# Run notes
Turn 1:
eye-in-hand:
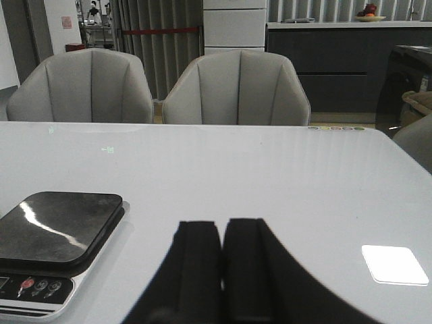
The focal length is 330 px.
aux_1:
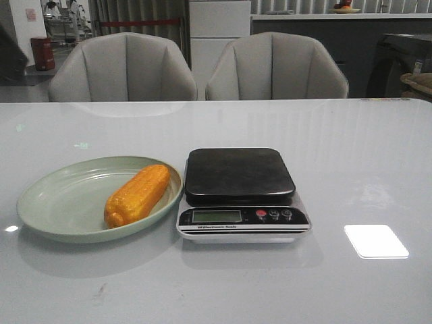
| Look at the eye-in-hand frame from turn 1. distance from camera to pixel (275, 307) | 80 mm |
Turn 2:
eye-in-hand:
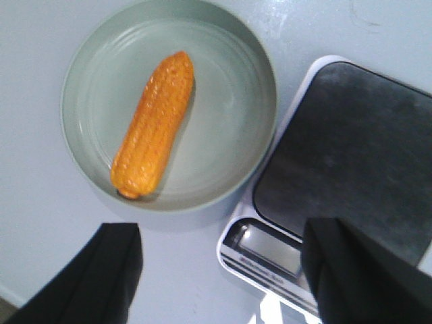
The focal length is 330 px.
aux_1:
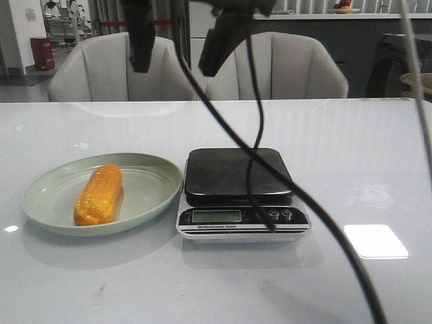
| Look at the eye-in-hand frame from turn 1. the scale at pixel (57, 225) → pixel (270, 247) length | 363 mm |
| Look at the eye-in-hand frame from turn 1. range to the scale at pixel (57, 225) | 398 mm |
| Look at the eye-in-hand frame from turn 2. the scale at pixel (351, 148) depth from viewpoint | 259 mm |
